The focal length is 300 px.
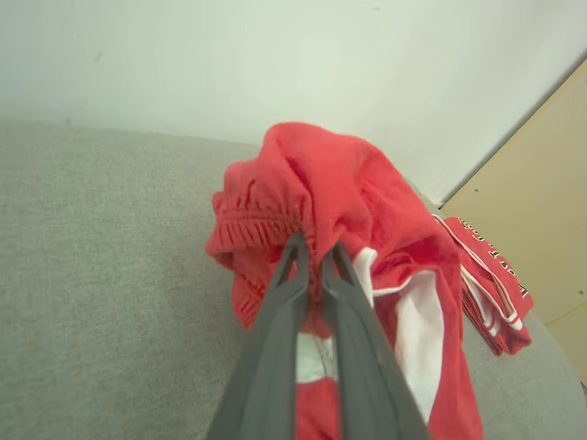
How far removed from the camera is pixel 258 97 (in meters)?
0.518

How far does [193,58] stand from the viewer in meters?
0.427

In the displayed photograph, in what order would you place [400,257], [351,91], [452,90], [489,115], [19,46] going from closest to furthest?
[400,257] → [19,46] → [351,91] → [452,90] → [489,115]

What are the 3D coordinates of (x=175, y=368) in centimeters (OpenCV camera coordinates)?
(-6.2, 7.8, 15.0)

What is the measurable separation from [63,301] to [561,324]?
4.362ft

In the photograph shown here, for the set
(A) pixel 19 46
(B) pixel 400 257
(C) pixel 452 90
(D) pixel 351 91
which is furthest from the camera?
(C) pixel 452 90

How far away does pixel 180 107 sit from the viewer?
468 mm

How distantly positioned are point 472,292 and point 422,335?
0.193 metres

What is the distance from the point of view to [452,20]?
57.8 centimetres

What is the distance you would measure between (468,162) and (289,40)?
887mm

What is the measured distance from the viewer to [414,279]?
15.2 centimetres

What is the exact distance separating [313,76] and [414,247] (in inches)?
18.63

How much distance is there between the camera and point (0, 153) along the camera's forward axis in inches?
7.69

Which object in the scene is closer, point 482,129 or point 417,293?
point 417,293

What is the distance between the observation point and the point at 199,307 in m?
0.181

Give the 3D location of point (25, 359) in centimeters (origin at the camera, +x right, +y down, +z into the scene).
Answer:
(-11.8, 6.1, 12.3)

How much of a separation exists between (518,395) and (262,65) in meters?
0.549

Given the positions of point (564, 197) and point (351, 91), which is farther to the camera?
point (564, 197)

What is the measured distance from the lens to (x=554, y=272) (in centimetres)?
96.3

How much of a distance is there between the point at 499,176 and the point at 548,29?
0.505 metres

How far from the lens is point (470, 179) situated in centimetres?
115.7

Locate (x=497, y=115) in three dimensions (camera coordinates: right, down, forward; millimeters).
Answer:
(651, -336, 916)
